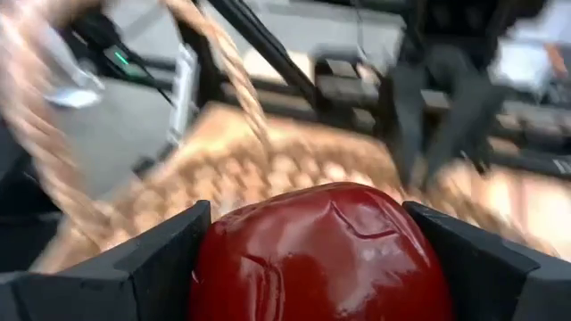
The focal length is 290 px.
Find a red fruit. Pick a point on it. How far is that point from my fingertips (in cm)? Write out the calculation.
Where the fingertips would meet: at (311, 213), depth ≈ 10.9 cm
Red fruit: at (318, 255), depth ≈ 7.3 cm
Ahead = object depth - fingertip depth = 7.3 - 10.9 = -3.6 cm
Right of the fingertips ≈ -0.2 cm
Down from the fingertips ≈ 0.5 cm
Total distance = √(ahead² + right² + down²) = √((-3.6)² + (-0.2)² + 0.5²) = 3.6 cm
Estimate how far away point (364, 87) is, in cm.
22.6
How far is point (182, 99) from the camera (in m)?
0.45
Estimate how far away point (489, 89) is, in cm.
16.8
